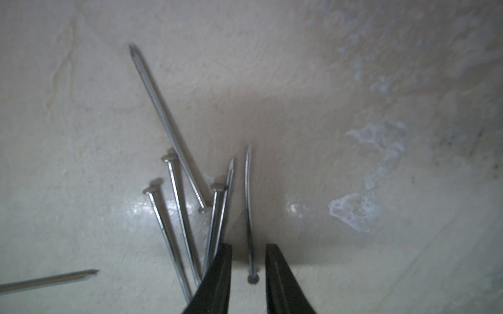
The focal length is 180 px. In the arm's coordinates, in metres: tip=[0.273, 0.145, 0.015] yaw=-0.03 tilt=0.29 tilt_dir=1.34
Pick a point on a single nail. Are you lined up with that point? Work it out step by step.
Single nail: at (249, 217)
Where the gripper would land: (249, 250)
Error right in the picture: about -0.001 m
Error up in the picture: about 0.019 m
Picture right, in the arm's axes = (cos(yaw), sin(yaw)) = (cos(-0.03), sin(-0.03)) = (1.000, -0.030)
Picture up, in the arm's axes = (-sin(yaw), cos(yaw)) = (0.030, 1.000)
Move = error right * picture right + error up * picture up = -0.001 * (1.000, -0.030) + 0.019 * (0.030, 1.000) = (0.000, 0.019) m
Target = tip + move = (0.273, 0.145) + (0.000, 0.019) = (0.273, 0.164) m
Length of the move = sqrt(0.000^2 + 0.019^2) = 0.019 m
Lined up (within 0.02 m)? 0.019 < 0.02, so yes
